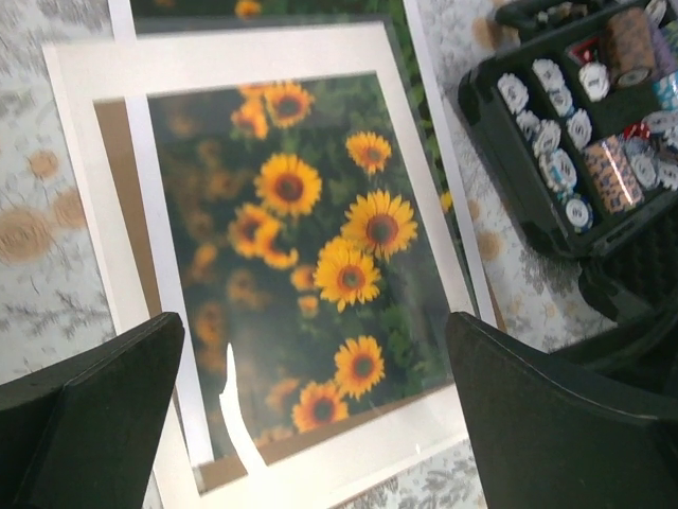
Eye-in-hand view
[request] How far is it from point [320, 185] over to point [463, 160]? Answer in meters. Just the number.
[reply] 0.162
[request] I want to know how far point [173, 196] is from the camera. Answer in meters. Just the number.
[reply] 0.352
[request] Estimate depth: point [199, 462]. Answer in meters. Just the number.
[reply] 0.327
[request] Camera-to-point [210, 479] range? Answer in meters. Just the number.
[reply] 0.328
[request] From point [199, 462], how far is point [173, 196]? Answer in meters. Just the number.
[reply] 0.201
